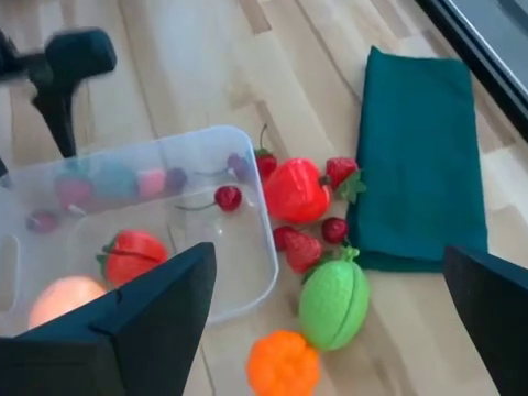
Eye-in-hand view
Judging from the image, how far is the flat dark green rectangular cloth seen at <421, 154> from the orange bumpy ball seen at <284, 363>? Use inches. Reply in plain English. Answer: Measured point to point, the flat dark green rectangular cloth seen at <421, 154> and the orange bumpy ball seen at <284, 363> are 8.9 inches apart.
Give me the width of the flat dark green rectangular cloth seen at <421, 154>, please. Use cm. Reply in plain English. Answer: The estimated width of the flat dark green rectangular cloth seen at <421, 154> is 11.8 centimeters.
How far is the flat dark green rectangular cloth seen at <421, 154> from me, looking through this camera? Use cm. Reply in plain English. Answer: In camera coordinates, the flat dark green rectangular cloth seen at <421, 154> has a depth of 34.8 centimeters.
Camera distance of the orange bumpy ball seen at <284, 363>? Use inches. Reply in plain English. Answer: The range from the camera to the orange bumpy ball seen at <284, 363> is 9.8 inches.
